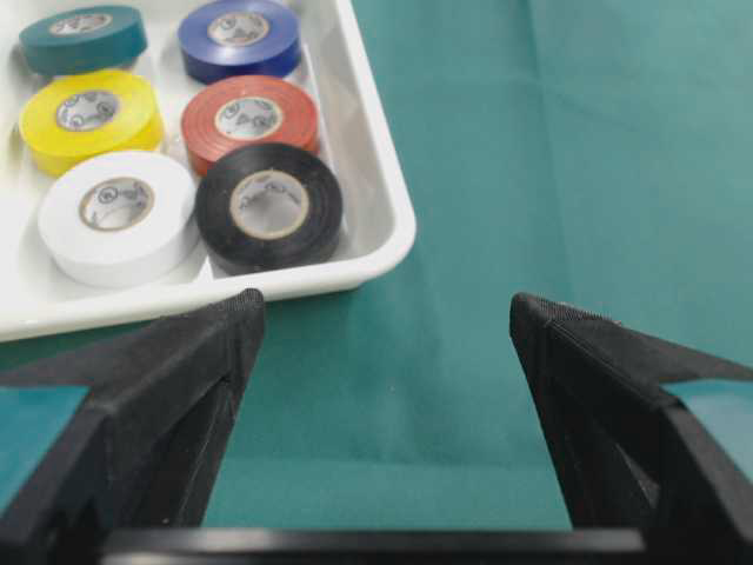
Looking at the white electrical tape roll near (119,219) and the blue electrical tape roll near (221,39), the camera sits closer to the white electrical tape roll.
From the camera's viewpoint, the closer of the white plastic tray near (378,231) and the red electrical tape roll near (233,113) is the white plastic tray.
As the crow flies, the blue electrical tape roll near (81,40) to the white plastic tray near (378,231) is 21.4 centimeters.
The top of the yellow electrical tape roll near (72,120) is 2.3 centimeters above the tabletop.
